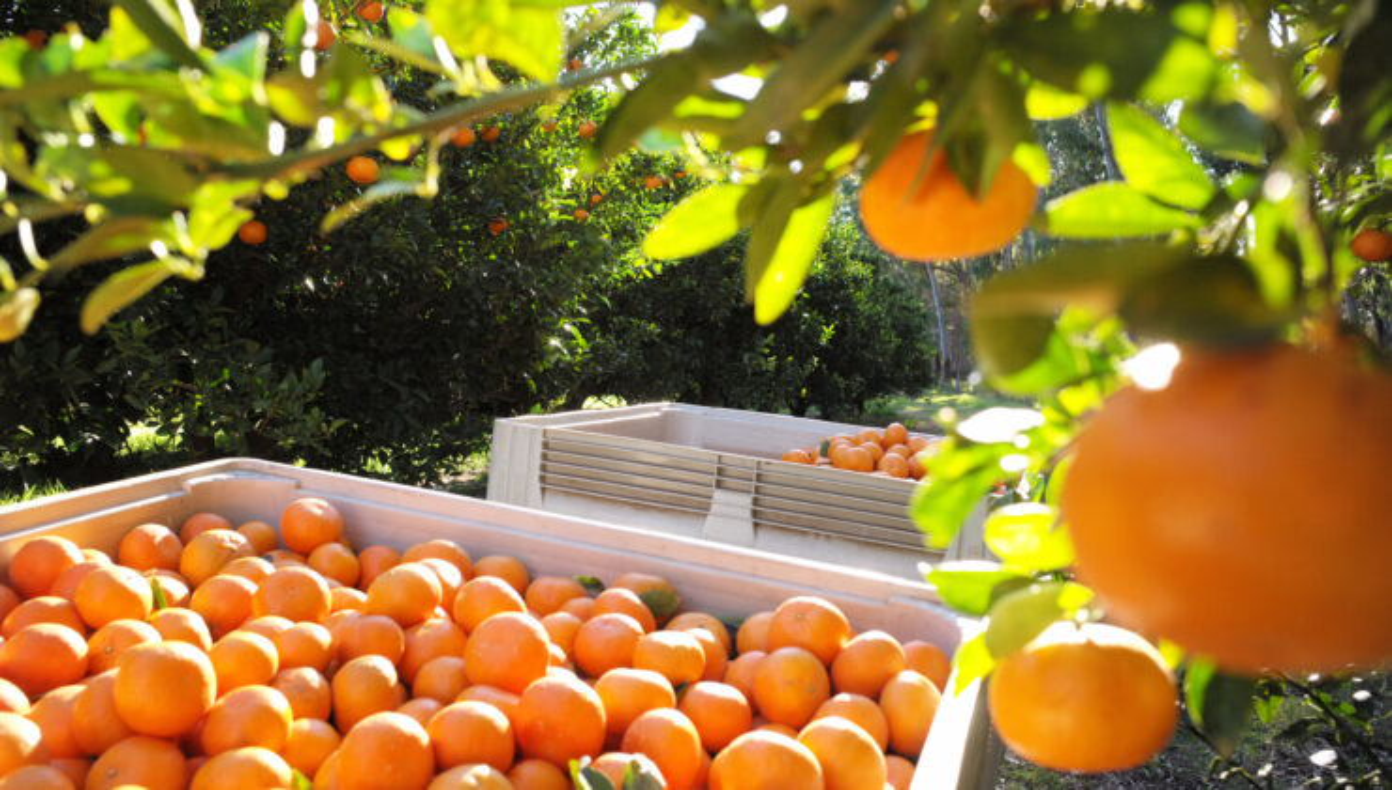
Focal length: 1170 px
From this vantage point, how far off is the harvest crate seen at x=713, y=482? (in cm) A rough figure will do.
223 cm.
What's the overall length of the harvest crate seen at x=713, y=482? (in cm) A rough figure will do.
97 cm.
